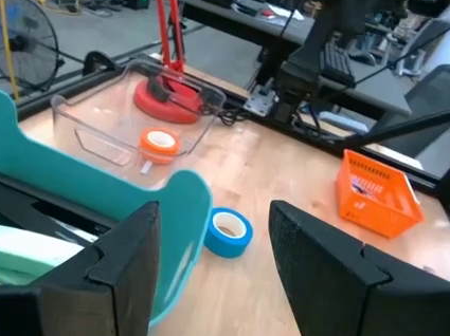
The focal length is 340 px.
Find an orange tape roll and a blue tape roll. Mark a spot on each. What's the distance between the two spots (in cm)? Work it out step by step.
Orange tape roll: at (159, 143), depth ~ 52.5 cm
Blue tape roll: at (227, 242), depth ~ 39.7 cm
Offset in the image plane ~ 14.7 cm
Depth offset = 52.5 - 39.7 = 12.8 cm
Distance = sqrt(offset in the image plane**2 + depth offset**2) = sqrt(14.7**2 + 12.8**2) = 19.5 cm
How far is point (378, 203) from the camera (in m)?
0.506
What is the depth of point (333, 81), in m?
0.957
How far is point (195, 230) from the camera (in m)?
0.288
